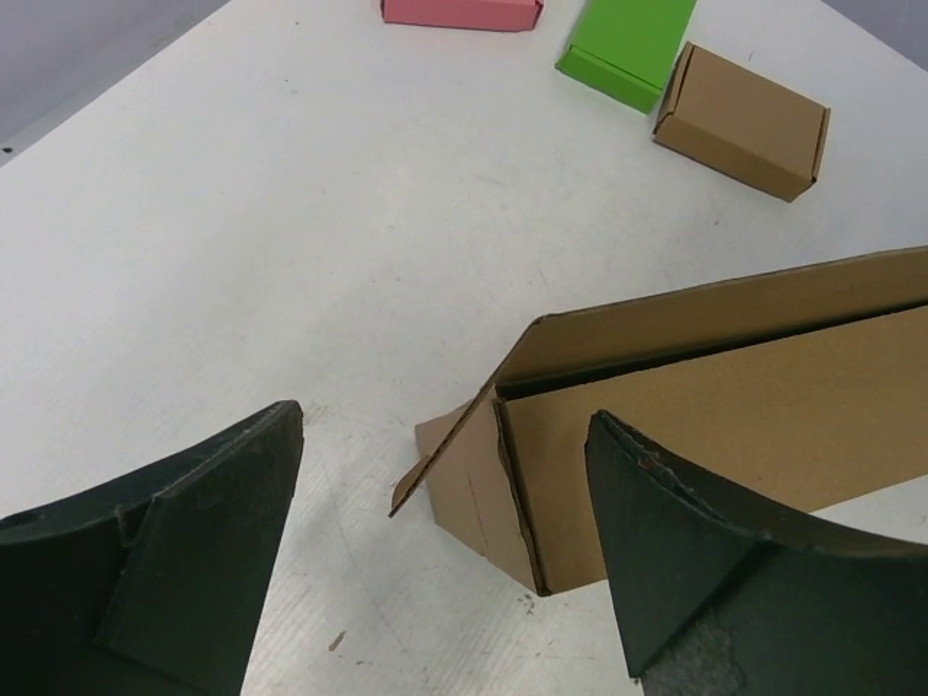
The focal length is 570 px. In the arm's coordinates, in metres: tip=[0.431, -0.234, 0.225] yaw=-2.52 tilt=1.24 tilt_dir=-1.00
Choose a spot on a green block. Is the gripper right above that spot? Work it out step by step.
Green block: at (624, 47)
Where the gripper would land: (400, 498)
Offset right in the picture: about 0.160 m
Offset up in the picture: about 0.357 m
Picture right, in the arm's axes = (cos(yaw), sin(yaw)) = (cos(-2.52), sin(-2.52)) = (-0.813, -0.582)
Picture up, in the arm's axes = (-sin(yaw), cos(yaw)) = (0.582, -0.813)
Move = offset right * picture right + offset up * picture up = 0.160 * (-0.813, -0.582) + 0.357 * (0.582, -0.813) = (0.078, -0.383) m
Target = tip + move = (0.431, -0.234) + (0.078, -0.383) = (0.509, -0.617) m
Length of the move = sqrt(0.078^2 + (-0.383)^2) = 0.391 m
Lined up (within 0.02 m)? 0.391 >= 0.02, so no
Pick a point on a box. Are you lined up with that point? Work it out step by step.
Box: at (727, 116)
Where the gripper would land: (400, 498)
Offset right in the picture: about 0.241 m
Offset up in the picture: about 0.299 m
Picture right, in the arm's axes = (cos(yaw), sin(yaw)) = (cos(-2.52), sin(-2.52)) = (-0.813, -0.582)
Picture up, in the arm's axes = (-sin(yaw), cos(yaw)) = (0.582, -0.813)
Move = offset right * picture right + offset up * picture up = 0.241 * (-0.813, -0.582) + 0.299 * (0.582, -0.813) = (-0.022, -0.383) m
Target = tip + move = (0.431, -0.234) + (-0.022, -0.383) = (0.409, -0.617) m
Length of the move = sqrt((-0.022)^2 + (-0.383)^2) = 0.384 m
Lined up (within 0.02 m)? 0.384 >= 0.02, so no
